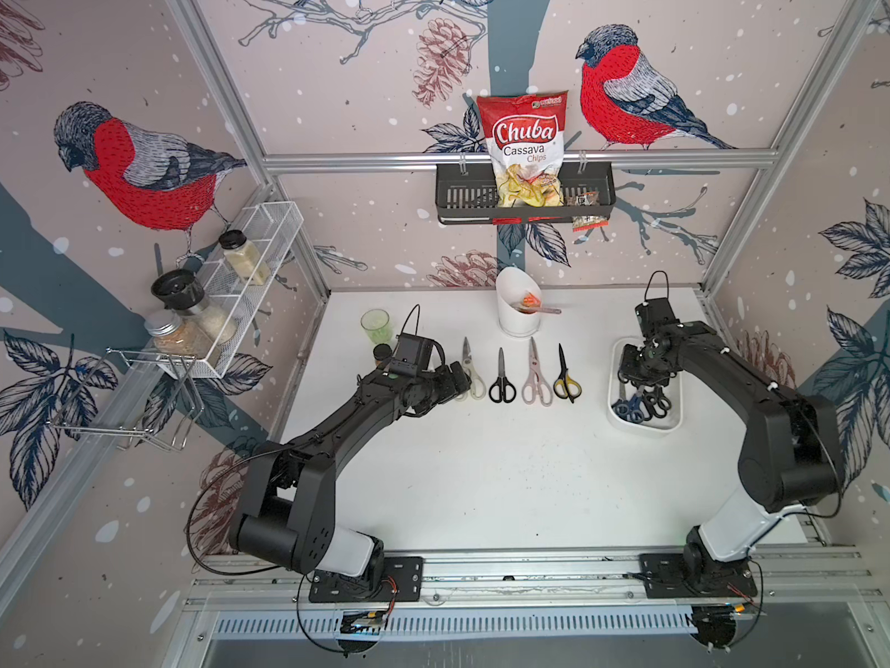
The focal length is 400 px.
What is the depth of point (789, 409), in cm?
47.8
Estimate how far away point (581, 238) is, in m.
1.177
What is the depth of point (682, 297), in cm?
121.9
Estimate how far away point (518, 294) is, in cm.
111.2
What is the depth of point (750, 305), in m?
1.094
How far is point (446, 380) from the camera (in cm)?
80.8
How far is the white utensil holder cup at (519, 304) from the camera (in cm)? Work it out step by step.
Endpoints: (519, 268), (519, 339)
True span ≈ 19.2 cm
Span in the image = 339 − 268 = 71 px
Distance from the camera = focal length × true span ÷ span in the image = 400 × 19.2 ÷ 71 = 108.2 cm
